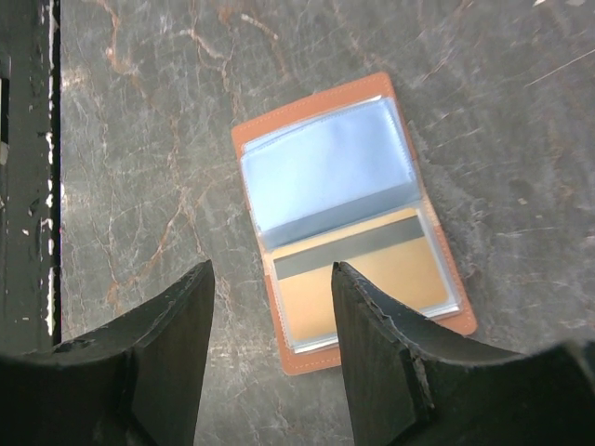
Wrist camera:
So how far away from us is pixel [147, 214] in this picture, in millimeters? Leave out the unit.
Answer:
268
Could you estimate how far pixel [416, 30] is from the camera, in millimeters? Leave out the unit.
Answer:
254
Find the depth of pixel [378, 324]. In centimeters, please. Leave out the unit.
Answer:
8.8
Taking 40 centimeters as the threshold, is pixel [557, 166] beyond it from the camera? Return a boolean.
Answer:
False
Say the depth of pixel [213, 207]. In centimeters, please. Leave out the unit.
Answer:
26.0
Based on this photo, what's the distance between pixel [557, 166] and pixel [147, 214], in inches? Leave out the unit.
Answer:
9.8
